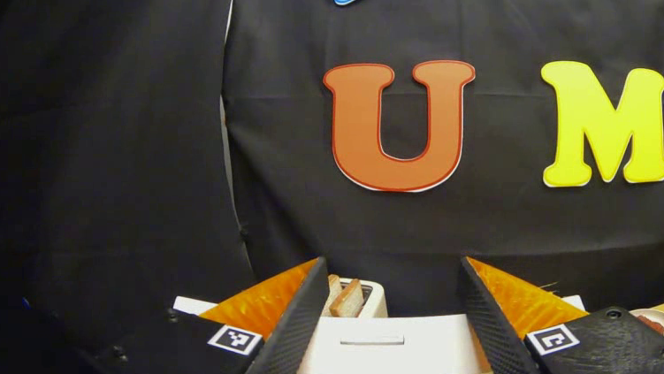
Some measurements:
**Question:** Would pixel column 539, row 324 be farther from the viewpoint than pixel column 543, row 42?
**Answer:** no

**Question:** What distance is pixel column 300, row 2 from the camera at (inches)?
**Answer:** about 22.1 inches

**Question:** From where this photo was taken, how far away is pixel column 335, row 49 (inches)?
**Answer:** about 22.0 inches

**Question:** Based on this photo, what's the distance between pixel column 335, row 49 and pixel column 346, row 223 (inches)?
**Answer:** about 17.2 inches

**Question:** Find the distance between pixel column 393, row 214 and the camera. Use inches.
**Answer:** about 22.5 inches

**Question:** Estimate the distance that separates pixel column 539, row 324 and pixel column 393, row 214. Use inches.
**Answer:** about 19.9 inches

